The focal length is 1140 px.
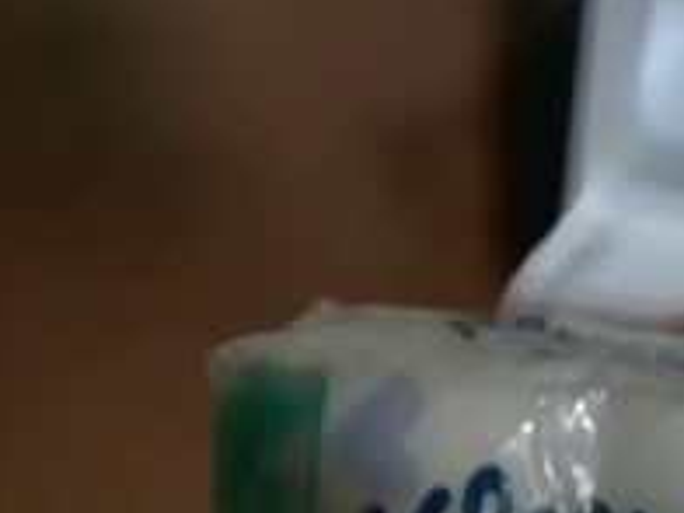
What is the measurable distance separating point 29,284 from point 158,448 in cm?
5.9

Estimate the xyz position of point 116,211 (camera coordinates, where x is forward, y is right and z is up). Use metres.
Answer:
(0.360, -0.065, 0.013)

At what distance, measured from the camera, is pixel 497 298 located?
0.41 meters

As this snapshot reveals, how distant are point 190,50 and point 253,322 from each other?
0.09m

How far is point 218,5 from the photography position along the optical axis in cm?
40.1

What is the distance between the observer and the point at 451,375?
7.4 centimetres

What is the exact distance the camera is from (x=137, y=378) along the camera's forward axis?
0.34 m

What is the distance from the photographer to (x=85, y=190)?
358 millimetres

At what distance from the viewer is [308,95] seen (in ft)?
1.33

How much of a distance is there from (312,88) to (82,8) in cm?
7.7

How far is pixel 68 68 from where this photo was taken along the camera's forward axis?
370 mm

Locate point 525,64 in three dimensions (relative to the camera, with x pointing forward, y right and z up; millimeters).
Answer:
(455, 74, 77)

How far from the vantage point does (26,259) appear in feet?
1.12

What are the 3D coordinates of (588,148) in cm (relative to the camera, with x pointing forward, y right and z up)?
(36.1, 8.0, 3.5)

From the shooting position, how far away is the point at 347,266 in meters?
0.39
